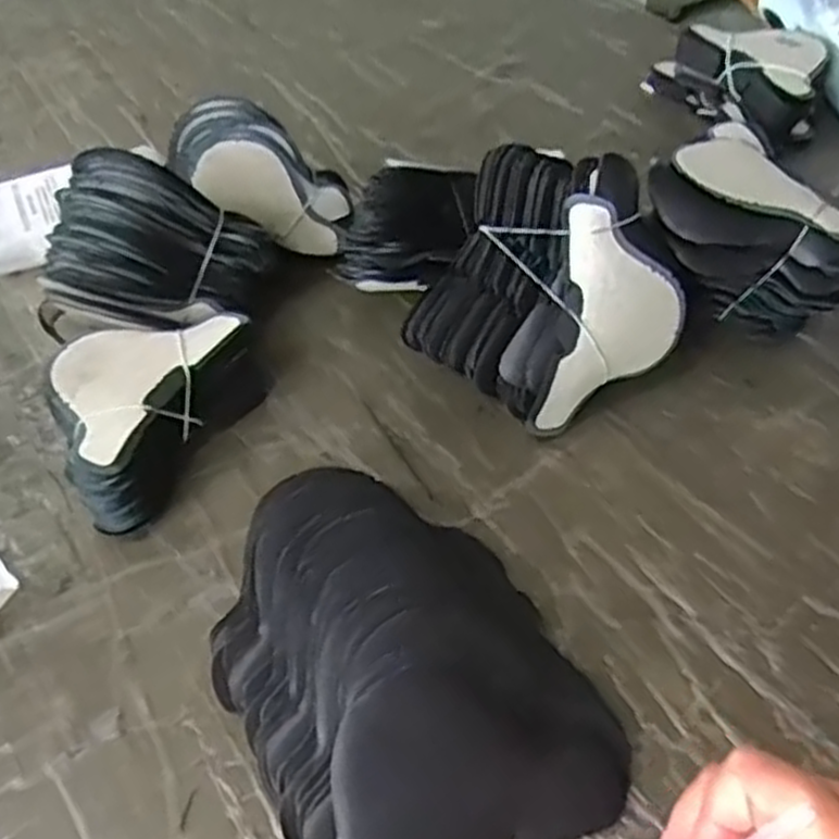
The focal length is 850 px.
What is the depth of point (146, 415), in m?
0.486
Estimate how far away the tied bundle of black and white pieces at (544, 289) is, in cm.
52.1
